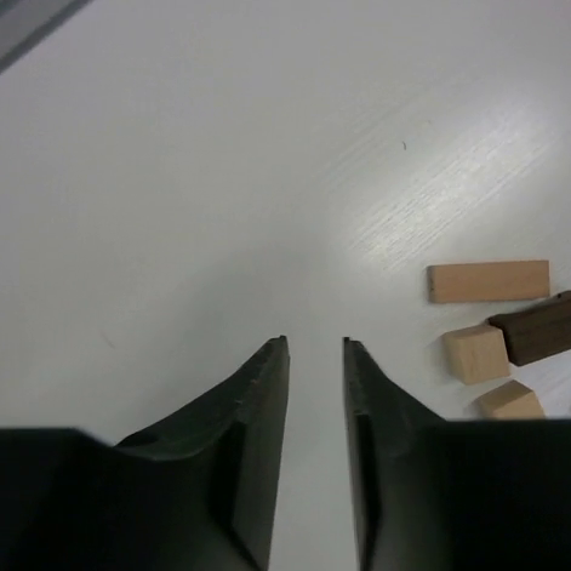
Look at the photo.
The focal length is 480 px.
Which way should the camera pan to bring the long tan block at (x=512, y=279) to the middle of the frame: left or right?
A: left
B: right
-> B
If the picture were rotated 270 degrees clockwise, would the dark brown block at (x=565, y=321) appear above or below the tan cube at (x=477, y=350)?
A: below
B: above
-> B
If I'm looking into the lens and want the tan cube at (x=477, y=350) moved next to the dark brown block at (x=565, y=321), do I move it to my left or right?
A: left
B: right
-> A
